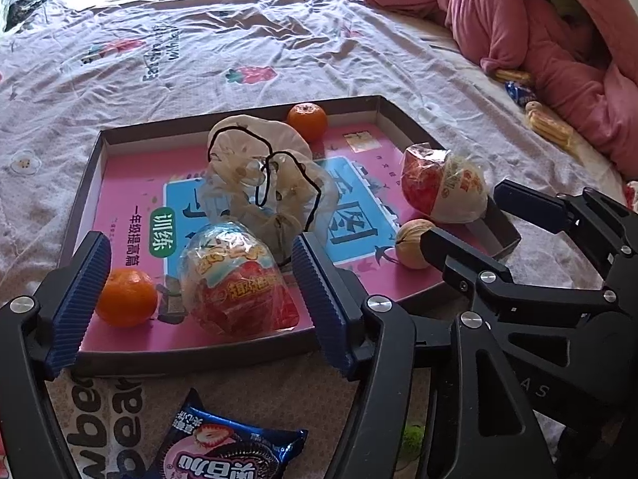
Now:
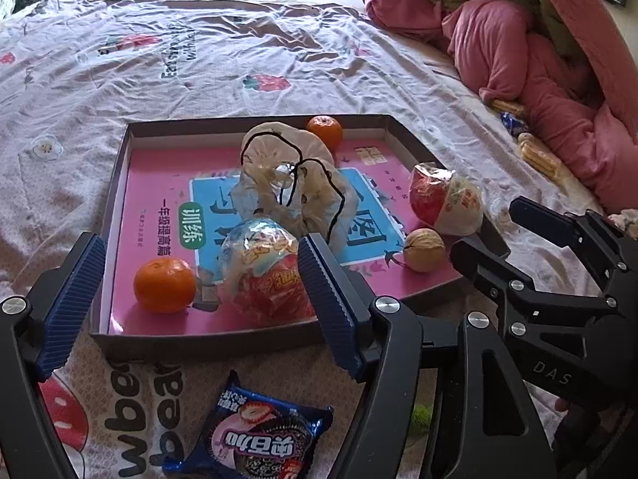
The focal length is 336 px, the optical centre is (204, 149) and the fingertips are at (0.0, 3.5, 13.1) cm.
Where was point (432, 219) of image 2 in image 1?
[428, 207]
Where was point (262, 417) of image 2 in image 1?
[220, 441]
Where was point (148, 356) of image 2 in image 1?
[109, 371]
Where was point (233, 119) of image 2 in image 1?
[212, 116]
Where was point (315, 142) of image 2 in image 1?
[287, 133]
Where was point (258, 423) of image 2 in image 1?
[215, 447]
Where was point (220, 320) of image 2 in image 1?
[183, 334]
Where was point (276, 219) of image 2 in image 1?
[245, 221]
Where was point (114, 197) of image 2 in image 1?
[82, 208]
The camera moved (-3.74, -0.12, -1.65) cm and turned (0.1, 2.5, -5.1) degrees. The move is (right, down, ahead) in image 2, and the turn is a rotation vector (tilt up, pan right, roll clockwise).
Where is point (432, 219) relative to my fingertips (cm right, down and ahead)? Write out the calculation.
Match in image 1: (428, 207)
Lens distortion: too large to triangulate
Estimated depth ~ 21.6 cm
Right of the camera ~ 18.0 cm
Down from the camera ~ 5.5 cm
Offset = (right, down, depth) - fingertips = (18.0, 5.5, 21.6) - (0.0, 3.5, 13.1) = (18.0, 2.0, 8.5) cm
Is that point where the fingertips would close? no
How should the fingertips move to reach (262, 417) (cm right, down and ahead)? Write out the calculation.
Match in image 1: (220, 441)
Lens distortion: too large to triangulate
Estimated depth ~ 12.3 cm
Right of the camera ~ 2.8 cm
Down from the camera ~ 13.0 cm
Offset = (right, down, depth) - fingertips = (2.8, 13.0, 12.3) - (0.0, 3.5, 13.1) = (2.8, 9.5, -0.8) cm
Is that point where the fingertips would close? no
